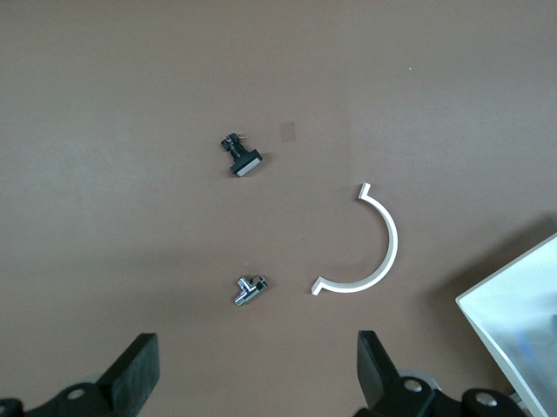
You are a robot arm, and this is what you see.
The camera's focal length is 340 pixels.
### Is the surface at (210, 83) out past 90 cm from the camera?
no

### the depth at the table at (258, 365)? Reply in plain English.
The table at (258, 365) lies at roughly 56.3 cm from the camera.

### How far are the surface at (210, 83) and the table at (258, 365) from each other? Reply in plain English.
The surface at (210, 83) and the table at (258, 365) sit about 46.8 cm from each other.

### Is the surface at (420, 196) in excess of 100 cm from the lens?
no

